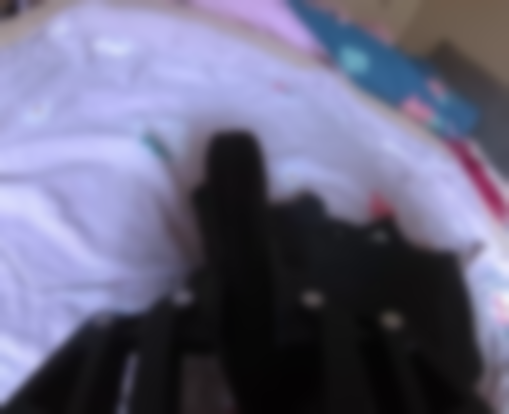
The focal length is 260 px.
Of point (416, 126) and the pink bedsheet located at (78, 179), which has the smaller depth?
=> Between point (416, 126) and the pink bedsheet located at (78, 179), the one that comes first in depth is the pink bedsheet located at (78, 179).
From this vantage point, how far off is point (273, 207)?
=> The distance from the camera to point (273, 207) is 24.0cm.
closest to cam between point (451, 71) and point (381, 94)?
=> Weighing point (451, 71) against point (381, 94) for camera distance, the nearer is point (381, 94).
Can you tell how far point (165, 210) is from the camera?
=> Point (165, 210) sits 19.9cm from the camera.
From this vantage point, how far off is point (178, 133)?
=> The photo places point (178, 133) at a depth of 25.3cm.
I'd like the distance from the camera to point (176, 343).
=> From where the picture was taken, point (176, 343) is about 6.3cm away.
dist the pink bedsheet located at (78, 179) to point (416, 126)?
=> Point (416, 126) lies at a distance from the pink bedsheet located at (78, 179) of about 115.8cm.
